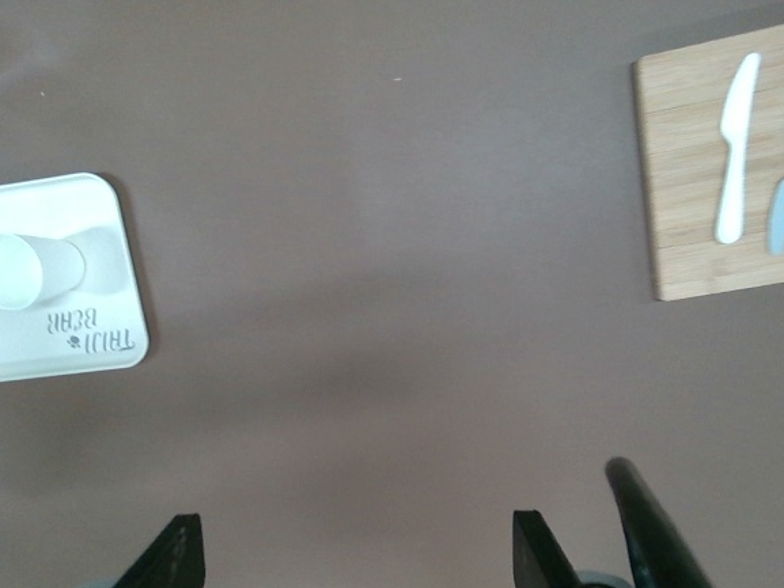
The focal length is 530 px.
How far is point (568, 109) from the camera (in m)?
0.520
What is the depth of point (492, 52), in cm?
51.6
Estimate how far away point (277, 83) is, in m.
0.539
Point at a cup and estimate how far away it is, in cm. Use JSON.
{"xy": [18, 270], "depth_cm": 51.8}
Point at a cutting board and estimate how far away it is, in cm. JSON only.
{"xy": [682, 84], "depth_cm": 49.4}
